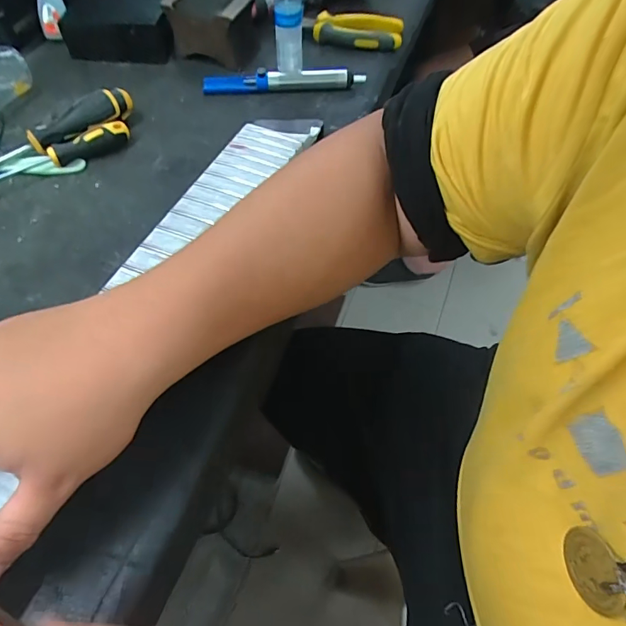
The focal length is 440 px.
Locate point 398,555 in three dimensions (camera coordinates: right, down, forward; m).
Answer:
(0.098, 0.279, 0.507)

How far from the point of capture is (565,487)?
26.7 cm

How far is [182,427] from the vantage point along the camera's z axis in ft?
0.94

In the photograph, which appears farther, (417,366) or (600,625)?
(417,366)

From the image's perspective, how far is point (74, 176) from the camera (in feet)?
1.39

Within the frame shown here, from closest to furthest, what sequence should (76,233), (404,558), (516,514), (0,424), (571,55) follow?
(0,424)
(571,55)
(516,514)
(76,233)
(404,558)

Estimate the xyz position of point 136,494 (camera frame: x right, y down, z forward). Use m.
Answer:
(-0.109, 0.112, 0.265)

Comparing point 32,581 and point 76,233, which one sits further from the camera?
point 76,233

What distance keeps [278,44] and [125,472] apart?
0.46 meters

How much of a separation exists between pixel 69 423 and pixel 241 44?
0.49m

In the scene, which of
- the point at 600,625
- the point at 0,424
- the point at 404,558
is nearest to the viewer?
the point at 0,424

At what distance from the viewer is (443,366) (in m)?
0.55

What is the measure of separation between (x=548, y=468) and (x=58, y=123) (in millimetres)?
518

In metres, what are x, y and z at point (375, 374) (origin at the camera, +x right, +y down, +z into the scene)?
(0.076, 0.076, 0.545)

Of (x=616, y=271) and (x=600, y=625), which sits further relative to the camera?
(x=600, y=625)

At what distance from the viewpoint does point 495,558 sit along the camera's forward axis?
33.4 cm

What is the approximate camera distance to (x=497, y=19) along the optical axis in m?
0.96

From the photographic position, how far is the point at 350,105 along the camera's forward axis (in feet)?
1.61

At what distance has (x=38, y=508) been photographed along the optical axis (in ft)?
0.71

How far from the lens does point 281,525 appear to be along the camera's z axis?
994 millimetres

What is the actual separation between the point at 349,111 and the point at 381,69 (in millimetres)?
80

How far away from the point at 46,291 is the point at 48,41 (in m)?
0.40

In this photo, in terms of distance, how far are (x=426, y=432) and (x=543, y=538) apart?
0.804 feet
